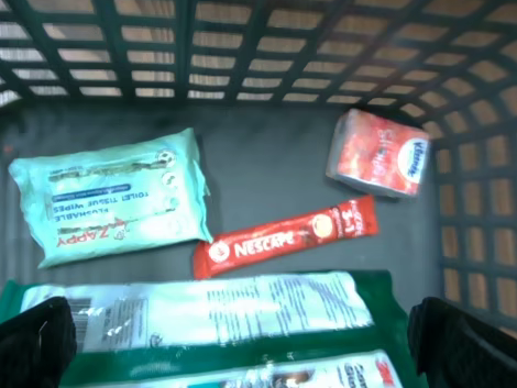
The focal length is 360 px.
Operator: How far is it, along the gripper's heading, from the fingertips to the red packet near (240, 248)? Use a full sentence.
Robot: Depth-wise, along the approach, the red packet near (240, 248) lies in front of the fingers by 15.2 cm.
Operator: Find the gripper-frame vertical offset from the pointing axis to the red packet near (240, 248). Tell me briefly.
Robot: It's 8.6 cm down.
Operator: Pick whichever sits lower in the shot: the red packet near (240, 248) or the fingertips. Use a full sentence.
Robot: The fingertips are lower in the shot.
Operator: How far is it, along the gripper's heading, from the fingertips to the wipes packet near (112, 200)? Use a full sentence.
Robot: Depth-wise, along the approach, the wipes packet near (112, 200) lies in front of the fingers by 14.1 cm.
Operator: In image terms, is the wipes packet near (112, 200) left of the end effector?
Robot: yes
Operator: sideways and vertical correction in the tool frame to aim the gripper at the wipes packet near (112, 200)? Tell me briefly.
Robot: You'd move 9.0 cm to the left and 3.9 cm down.
